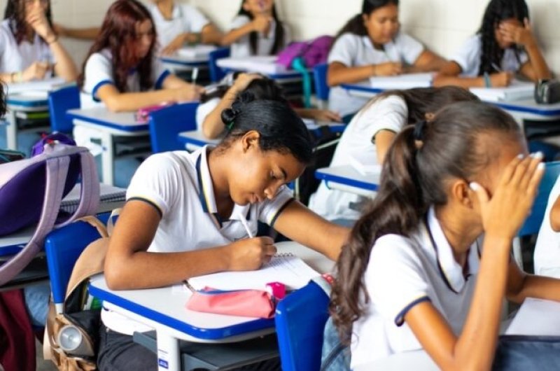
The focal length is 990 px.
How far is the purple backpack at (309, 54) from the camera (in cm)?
600.4
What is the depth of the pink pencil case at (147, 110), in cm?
431.2
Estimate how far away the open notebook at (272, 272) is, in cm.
211.1
